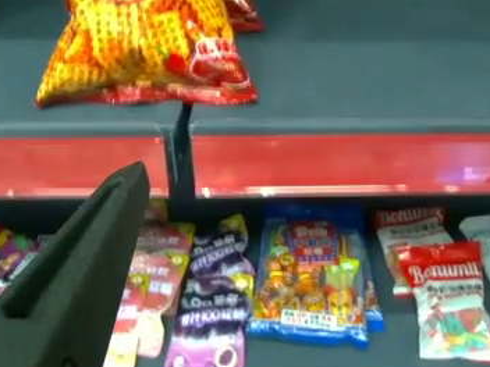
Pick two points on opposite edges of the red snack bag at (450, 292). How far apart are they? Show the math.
Physical span: about 15.7 cm
Endpoints: (439, 244), (465, 358)
Span in pixels = sqrt((465 - 439)^2 + (358 - 244)^2) = 117 px
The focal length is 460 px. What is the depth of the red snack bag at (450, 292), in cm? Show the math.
Depth = focal length * physical span / span in pixels = 460 * 15.7 / 117 = 61.7 cm
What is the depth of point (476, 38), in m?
0.381
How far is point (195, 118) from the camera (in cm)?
29.6
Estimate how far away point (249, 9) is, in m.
0.386
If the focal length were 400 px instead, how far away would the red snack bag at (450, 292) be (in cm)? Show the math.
Depth = focal length * physical span / span in pixels = 400 * 15.7 / 117 = 53.7 cm
